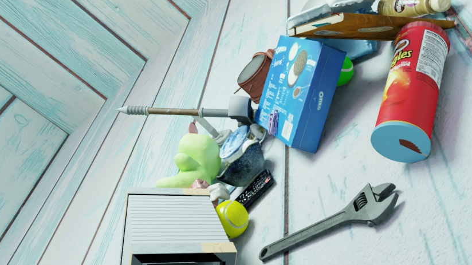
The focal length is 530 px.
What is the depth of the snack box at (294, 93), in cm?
103.3
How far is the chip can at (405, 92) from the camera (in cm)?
77.5
